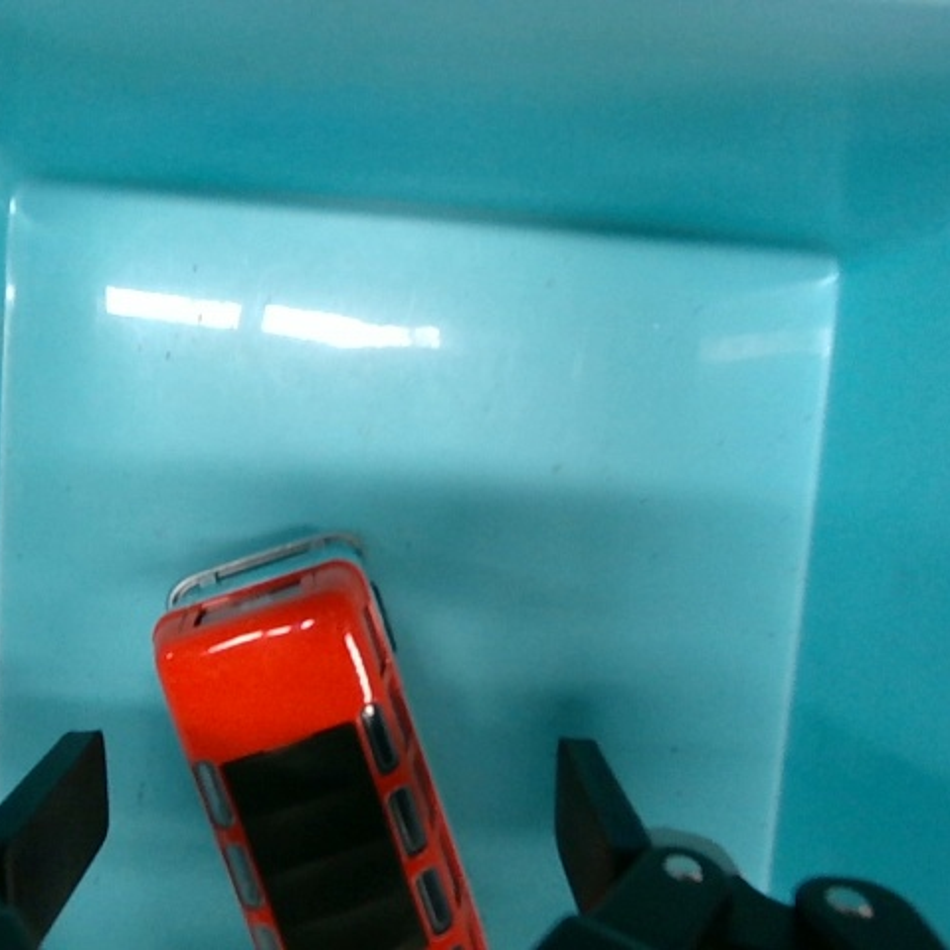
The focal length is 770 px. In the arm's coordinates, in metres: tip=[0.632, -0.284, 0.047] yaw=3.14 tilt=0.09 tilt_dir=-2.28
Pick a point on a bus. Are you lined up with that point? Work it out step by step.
Bus: at (295, 695)
Spot straight below the gripper: (338, 756)
Error right in the picture ≈ -0.008 m
Error up in the picture ≈ 0.018 m
Picture right, in the arm's axes = (cos(yaw), sin(yaw)) = (cos(3.14), sin(3.14)) = (-1.000, 0.002)
Picture up, in the arm's axes = (-sin(yaw), cos(yaw)) = (-0.002, -1.000)
Move = error right · picture right + error up · picture up = -0.008 · (-1.000, 0.002) + 0.018 · (-0.002, -1.000) = (0.008, -0.018) m
Target = tip + move = (0.632, -0.284) + (0.008, -0.018) = (0.640, -0.302) m
Length of the move = √(0.008² + (-0.018)²) = 0.01970 m
Lined up (within 0.02 m)? 0.01970 < 0.02, so yes
